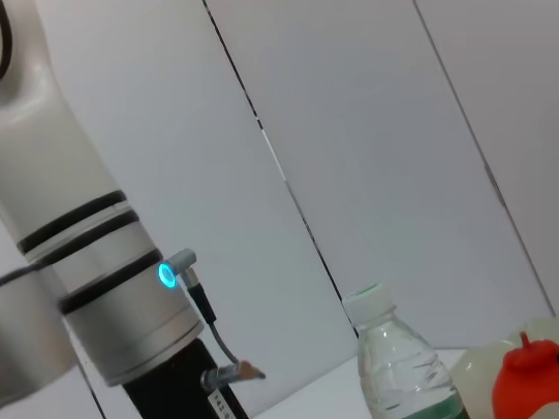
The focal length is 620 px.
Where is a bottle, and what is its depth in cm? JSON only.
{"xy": [417, 414], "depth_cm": 40.1}
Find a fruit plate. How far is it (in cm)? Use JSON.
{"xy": [485, 414], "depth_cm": 52.6}
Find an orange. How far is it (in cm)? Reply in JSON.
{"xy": [531, 383], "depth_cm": 48.4}
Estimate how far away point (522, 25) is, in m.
0.553
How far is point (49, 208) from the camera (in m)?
0.338
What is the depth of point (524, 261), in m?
0.662
